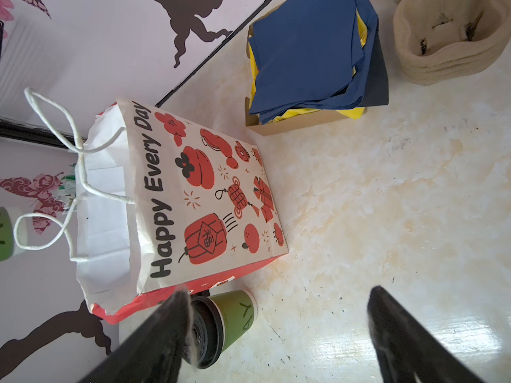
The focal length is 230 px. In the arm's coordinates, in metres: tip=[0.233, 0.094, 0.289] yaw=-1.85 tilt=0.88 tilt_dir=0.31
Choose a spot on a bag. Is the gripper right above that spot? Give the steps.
Bag: pixel (173, 222)
Going straight down, the gripper lands at: (385, 249)
Offset right in the image: about -0.150 m
Offset up in the image: about 0.033 m
Image right, in the arm's axes = (cos(yaw), sin(yaw)) = (cos(-1.85), sin(-1.85)) = (-0.276, -0.961)
Image up, in the arm's axes = (-sin(yaw), cos(yaw)) = (0.961, -0.276)
Move = offset right * image right + offset up * image up = -0.150 * (-0.276, -0.961) + 0.033 * (0.961, -0.276) = (0.073, 0.135) m
New position = tip + move = (0.233, 0.094) + (0.073, 0.135) = (0.306, 0.229) m
Length of the move = sqrt(0.073^2 + 0.135^2) = 0.153 m
Lined up (within 0.02 m)? 0.153 >= 0.02, so no
